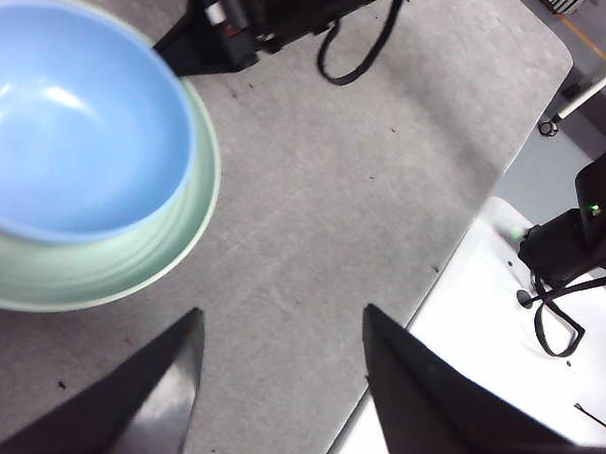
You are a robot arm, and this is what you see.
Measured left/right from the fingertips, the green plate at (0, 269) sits fifteen centimetres to the left.
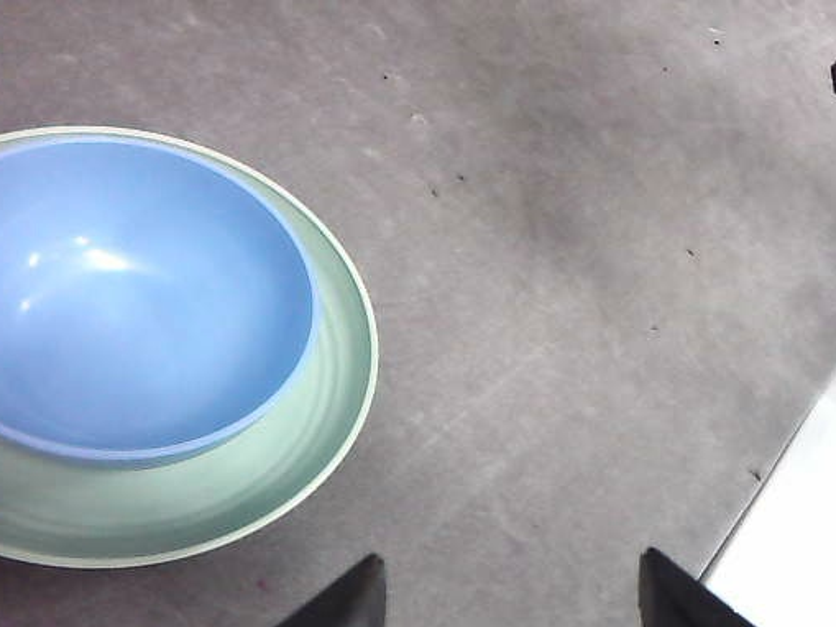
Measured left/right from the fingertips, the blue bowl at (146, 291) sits sixteen centimetres to the left.
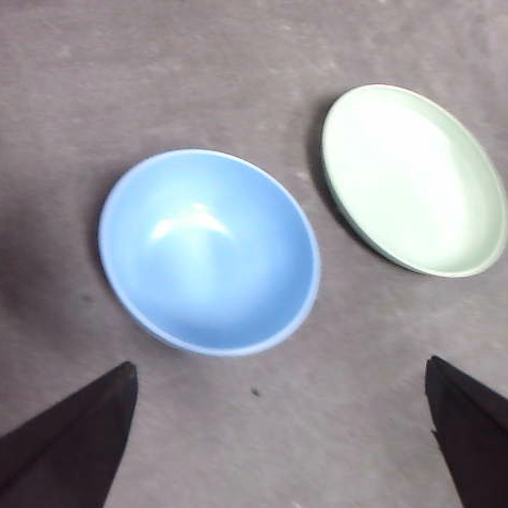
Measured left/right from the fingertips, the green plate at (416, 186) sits thirteen centimetres to the right.
